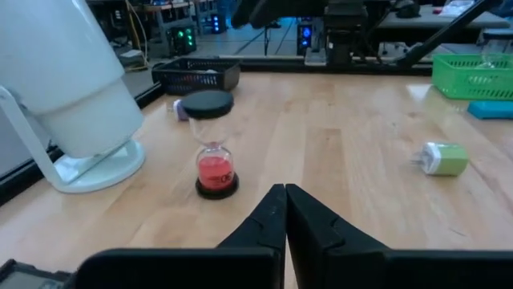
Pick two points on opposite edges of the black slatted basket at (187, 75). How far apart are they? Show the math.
Physical size ~ 17.0 cm
Edge pixels: (152, 76), (239, 76)
Apparent size = 239 - 152 = 87 px
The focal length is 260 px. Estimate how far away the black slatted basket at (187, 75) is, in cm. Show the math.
Distance from the camera = focal length * physical size / apparent size = 260 * 17.0 / 87 = 50.8 cm
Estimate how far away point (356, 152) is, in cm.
32.1
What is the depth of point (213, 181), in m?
0.25
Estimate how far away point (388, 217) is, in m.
0.23
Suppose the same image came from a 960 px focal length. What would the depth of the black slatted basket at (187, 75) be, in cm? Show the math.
Distance from the camera = focal length * physical size / apparent size = 960 * 17.0 / 87 = 187.6 cm
